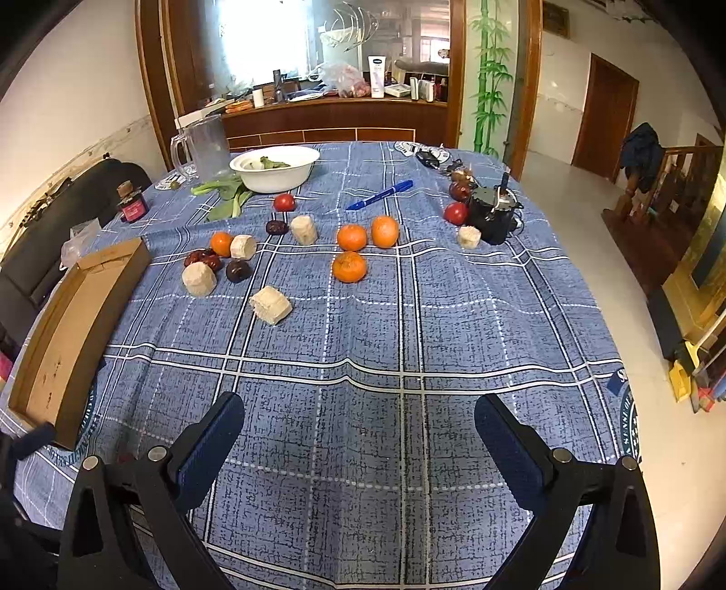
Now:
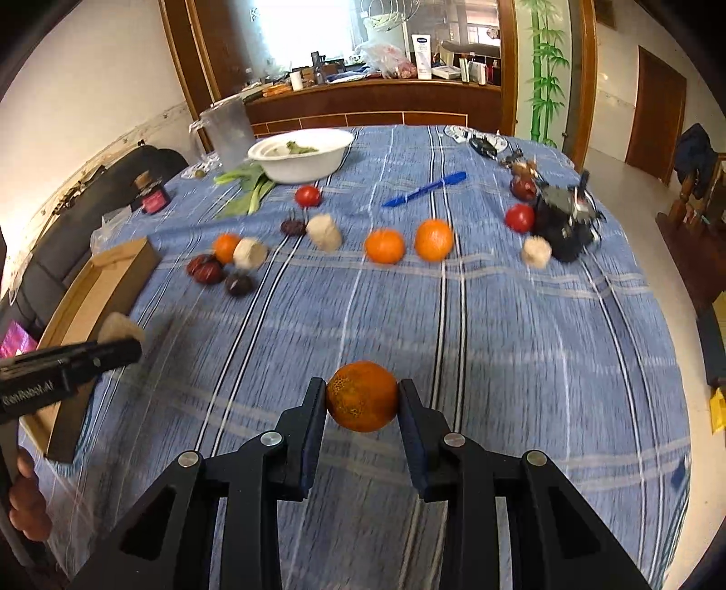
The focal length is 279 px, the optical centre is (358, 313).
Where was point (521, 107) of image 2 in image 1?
[465, 120]
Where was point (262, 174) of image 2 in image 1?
[241, 184]
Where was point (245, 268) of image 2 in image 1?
[240, 258]
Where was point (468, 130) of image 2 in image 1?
[415, 145]
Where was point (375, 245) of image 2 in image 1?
[346, 236]
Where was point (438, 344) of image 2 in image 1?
[398, 301]
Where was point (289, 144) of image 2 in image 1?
[262, 159]
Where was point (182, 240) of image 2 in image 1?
[171, 241]
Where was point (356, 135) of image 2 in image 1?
[320, 152]
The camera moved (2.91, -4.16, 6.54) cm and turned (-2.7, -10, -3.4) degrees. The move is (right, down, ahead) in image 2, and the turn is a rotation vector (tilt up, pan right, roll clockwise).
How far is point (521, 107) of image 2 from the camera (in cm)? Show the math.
Same point in image 1: (465, 120)
Lens distortion: too large to triangulate
Depth by eye ~ 62.5 cm
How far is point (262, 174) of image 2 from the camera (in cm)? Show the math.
Same point in image 1: (241, 184)
Lens distortion: too large to triangulate
Depth by eye ~ 36.7 cm
